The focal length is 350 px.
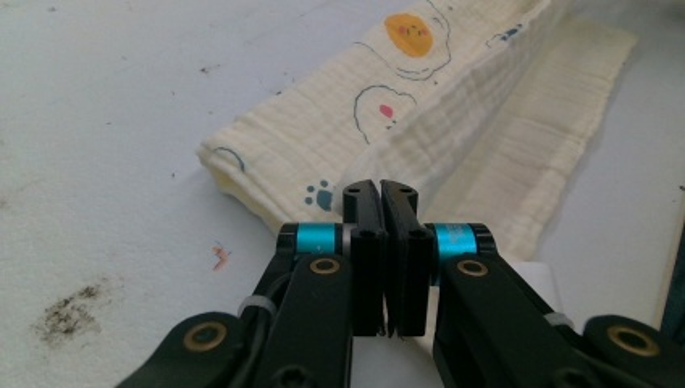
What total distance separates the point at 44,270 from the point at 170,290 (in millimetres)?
54

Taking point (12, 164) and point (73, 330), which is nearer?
point (73, 330)

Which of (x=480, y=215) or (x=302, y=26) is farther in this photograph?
(x=302, y=26)

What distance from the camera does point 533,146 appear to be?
0.637 ft

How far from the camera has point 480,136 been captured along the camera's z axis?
19.7 cm

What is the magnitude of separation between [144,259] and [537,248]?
16.9cm

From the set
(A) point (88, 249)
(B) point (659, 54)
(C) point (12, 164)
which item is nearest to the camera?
(A) point (88, 249)

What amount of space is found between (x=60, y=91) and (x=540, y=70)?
309 mm

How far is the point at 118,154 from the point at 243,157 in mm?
83

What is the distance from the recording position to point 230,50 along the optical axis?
242 millimetres

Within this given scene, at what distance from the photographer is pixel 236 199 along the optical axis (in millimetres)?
166

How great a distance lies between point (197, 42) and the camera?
24.8 cm

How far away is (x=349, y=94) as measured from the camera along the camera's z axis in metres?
0.19

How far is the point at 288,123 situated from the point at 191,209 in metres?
0.06

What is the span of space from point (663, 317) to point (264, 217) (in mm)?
166

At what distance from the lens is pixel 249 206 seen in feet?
0.48

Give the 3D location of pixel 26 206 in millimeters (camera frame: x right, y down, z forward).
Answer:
(-146, 6, 160)

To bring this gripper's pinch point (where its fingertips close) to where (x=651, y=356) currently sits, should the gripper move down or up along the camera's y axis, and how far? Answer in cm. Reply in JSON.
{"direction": "down", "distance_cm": 1.6}

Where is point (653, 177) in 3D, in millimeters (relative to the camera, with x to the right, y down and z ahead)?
(164, -9, 184)

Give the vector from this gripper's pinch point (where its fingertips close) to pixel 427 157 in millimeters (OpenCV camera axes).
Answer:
(32, -25, 58)

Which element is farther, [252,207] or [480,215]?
[480,215]

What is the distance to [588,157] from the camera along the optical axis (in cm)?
19.0

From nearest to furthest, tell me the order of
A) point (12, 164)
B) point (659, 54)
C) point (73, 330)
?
point (73, 330) < point (12, 164) < point (659, 54)

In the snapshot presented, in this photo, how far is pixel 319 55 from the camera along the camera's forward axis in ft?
0.79

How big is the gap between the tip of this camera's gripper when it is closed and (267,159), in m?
0.06

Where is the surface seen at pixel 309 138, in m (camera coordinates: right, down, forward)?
(-0.016, -0.026, 0.166)

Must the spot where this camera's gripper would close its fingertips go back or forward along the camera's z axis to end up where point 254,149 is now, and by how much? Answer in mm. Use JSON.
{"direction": "forward", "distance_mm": 37}
